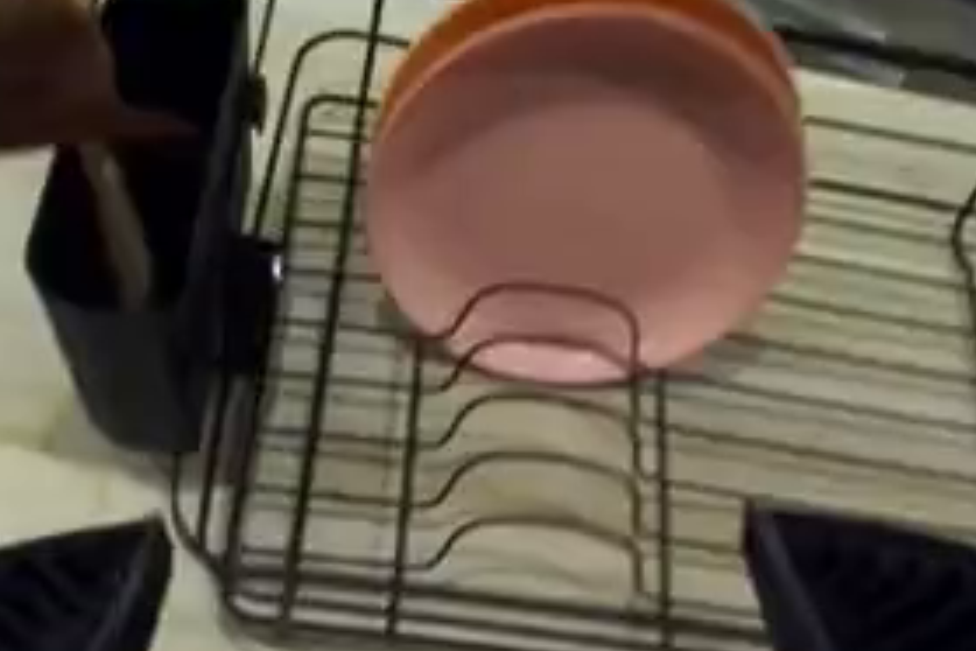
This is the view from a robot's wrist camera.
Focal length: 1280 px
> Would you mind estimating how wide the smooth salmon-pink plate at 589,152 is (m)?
Somewhere near 0.172 m.
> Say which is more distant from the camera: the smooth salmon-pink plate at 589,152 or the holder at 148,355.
The smooth salmon-pink plate sits farther back.
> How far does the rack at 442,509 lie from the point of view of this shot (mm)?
I'd say 532 mm.
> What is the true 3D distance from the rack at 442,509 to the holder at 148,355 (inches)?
Around 6.2 in, point to point.
